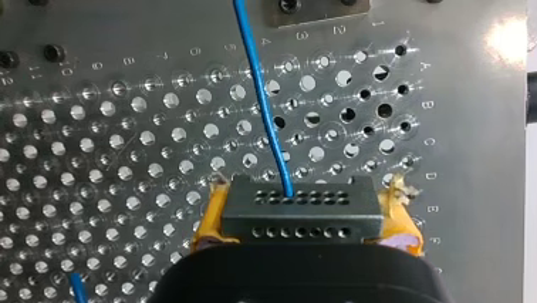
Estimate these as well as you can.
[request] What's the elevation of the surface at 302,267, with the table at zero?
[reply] 16.9cm
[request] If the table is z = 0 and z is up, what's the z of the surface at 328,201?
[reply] 12.6cm
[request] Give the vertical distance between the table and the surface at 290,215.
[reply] 13.5cm
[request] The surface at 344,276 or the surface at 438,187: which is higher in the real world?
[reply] the surface at 344,276
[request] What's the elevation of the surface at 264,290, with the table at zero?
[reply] 17.6cm
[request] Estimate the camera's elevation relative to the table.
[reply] 24.2cm
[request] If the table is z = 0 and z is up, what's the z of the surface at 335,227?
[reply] 13.4cm
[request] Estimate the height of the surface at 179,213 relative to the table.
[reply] 0.0cm
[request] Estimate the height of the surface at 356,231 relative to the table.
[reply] 13.3cm
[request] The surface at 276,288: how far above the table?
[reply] 17.5cm
